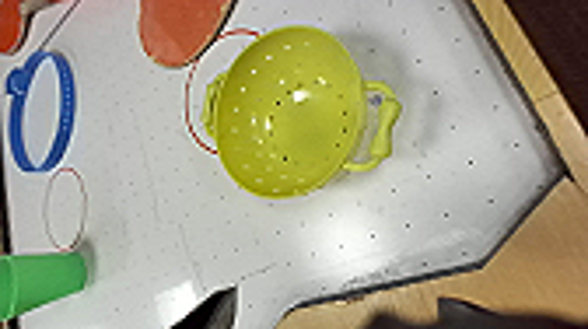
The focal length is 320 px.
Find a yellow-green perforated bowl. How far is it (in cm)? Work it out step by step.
Pixel: (285, 113)
Edge pixels: (218, 151), (359, 81)
Apparent size = sqrt((359 - 218)^2 + (151 - 81)^2) = 157 px
True size ≈ 11.9 cm
Depth = focal length * true size / apparent size = 320 * 11.9 / 157 = 24.3 cm
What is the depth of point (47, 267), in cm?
38.6
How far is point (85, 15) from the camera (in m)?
0.471
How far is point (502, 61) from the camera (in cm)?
18.9
